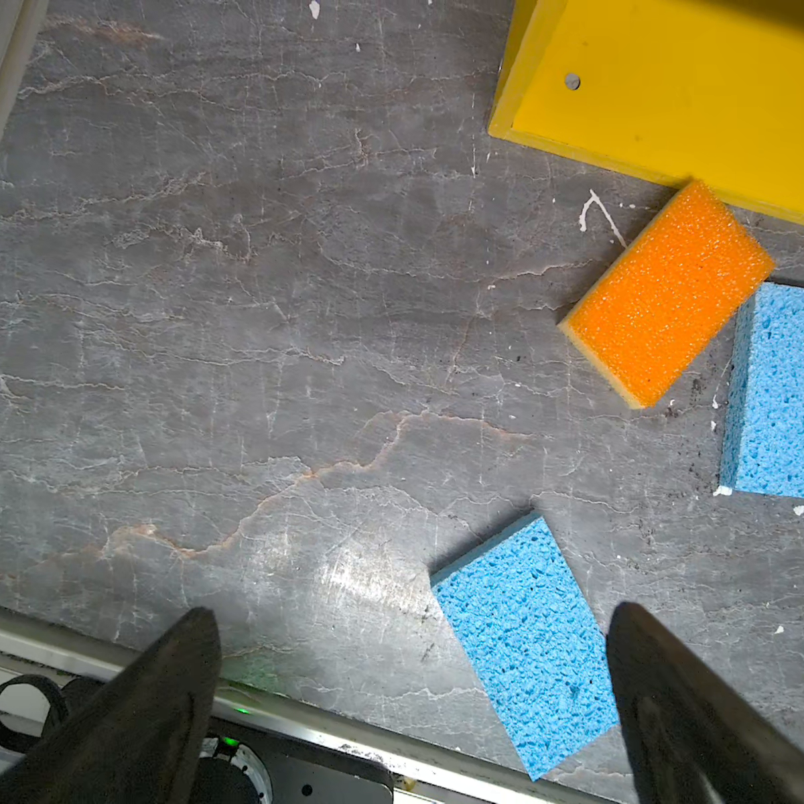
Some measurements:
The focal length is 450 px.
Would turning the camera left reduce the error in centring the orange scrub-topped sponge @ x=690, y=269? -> no
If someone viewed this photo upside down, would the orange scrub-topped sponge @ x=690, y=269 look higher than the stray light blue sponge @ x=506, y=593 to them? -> no
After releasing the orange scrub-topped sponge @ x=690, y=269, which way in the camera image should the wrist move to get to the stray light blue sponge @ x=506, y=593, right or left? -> left
